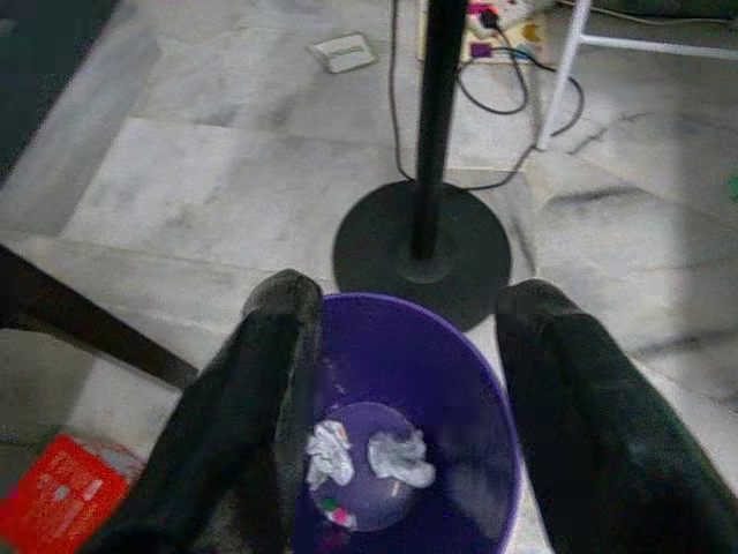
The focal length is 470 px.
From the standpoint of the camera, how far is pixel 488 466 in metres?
0.414

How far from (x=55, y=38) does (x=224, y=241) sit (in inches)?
21.53

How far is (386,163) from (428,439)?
0.483 m

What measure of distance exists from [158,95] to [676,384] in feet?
3.410

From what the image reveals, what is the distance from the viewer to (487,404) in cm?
40.7

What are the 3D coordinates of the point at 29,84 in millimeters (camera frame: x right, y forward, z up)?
(-635, 864, 351)

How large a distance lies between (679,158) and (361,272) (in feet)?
1.999

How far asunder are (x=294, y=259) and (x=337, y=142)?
0.248 metres

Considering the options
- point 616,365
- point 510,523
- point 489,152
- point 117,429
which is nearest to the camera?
point 616,365

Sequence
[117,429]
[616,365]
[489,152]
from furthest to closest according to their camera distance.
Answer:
[489,152] > [117,429] > [616,365]

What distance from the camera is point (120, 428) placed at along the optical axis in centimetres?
67.0

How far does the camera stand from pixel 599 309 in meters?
0.714

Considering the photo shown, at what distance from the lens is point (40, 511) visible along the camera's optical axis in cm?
52.4

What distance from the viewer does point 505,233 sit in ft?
2.481

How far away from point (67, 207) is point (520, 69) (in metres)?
0.891

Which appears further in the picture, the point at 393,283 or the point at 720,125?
the point at 720,125

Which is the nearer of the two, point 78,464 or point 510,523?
point 510,523

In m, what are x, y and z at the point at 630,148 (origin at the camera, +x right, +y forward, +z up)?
(0.468, 0.839, 0.226)

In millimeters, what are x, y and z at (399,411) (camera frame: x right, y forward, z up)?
(39, 637, -188)

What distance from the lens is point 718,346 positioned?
2.250 ft

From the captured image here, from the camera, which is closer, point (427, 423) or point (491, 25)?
point (427, 423)

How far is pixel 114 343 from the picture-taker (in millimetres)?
499

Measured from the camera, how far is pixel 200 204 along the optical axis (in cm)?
82.7
